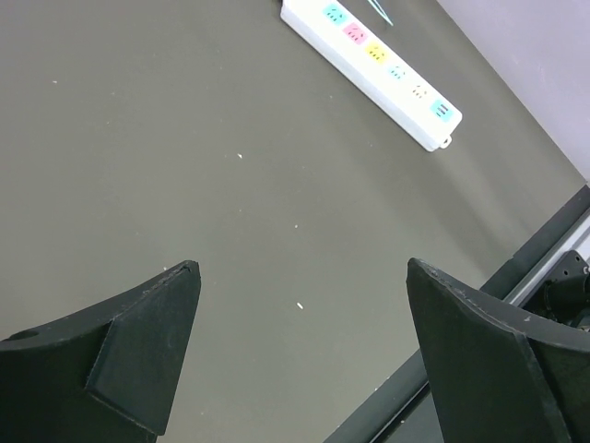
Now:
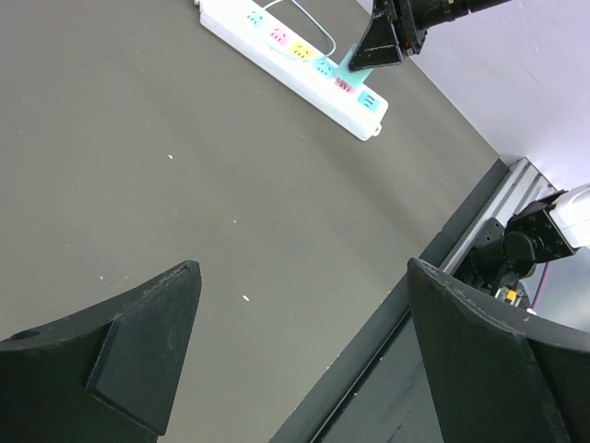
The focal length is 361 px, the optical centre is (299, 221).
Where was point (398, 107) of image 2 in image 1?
[475, 119]
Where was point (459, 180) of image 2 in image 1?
[536, 203]
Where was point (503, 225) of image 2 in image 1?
[585, 260]
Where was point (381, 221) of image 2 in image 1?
[446, 239]
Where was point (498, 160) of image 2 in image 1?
[584, 186]
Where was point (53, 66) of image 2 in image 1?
[136, 56]
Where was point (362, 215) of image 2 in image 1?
[426, 231]
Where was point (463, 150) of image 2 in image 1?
[543, 171]
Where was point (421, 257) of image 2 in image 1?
[484, 284]
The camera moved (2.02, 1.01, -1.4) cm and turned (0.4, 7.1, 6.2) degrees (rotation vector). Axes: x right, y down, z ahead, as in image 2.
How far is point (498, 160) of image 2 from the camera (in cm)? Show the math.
Match in image 1: (584, 186)
Lens distortion: small
With the camera's turn undone = (584, 186) rotated by (-0.4, -7.1, -6.2) degrees = (513, 166)
Shift in x = 513 − 498 = 15 px
Pixels from centre = 513 − 299 = 214 px
Depth = (focal length × move right − pixels from centre × move ahead) ÷ shift = (361 × 2.02 − 214 × (-1.4)) ÷ 15 = (729.22 − (-299.6)) ÷ 15 = 1028.82 ÷ 15 = 68.6 cm
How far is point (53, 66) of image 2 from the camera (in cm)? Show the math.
Match in image 1: (136, 56)
Lens distortion: small
With the camera's turn undone = (136, 56) rotated by (-0.4, -7.1, -6.2) degrees = (61, 70)
Shift in x = 61 − 53 = 8 px, too small to triangulate
Depth by eye ≈ 41.2 cm
